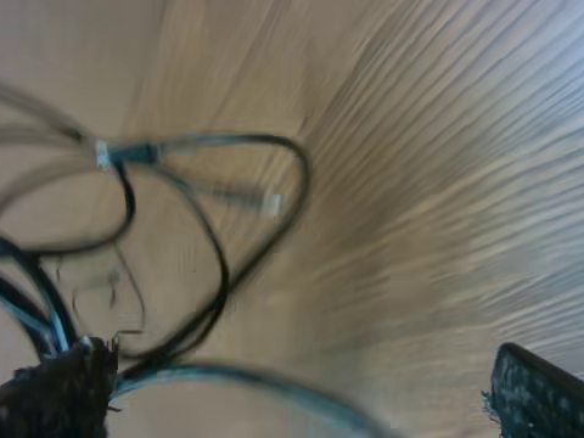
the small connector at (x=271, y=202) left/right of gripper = Left
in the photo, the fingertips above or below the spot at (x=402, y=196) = Below
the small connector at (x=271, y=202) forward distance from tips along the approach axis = 308 mm
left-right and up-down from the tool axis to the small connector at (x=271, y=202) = Left: 41 mm and down: 86 mm
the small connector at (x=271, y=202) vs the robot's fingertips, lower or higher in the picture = Higher
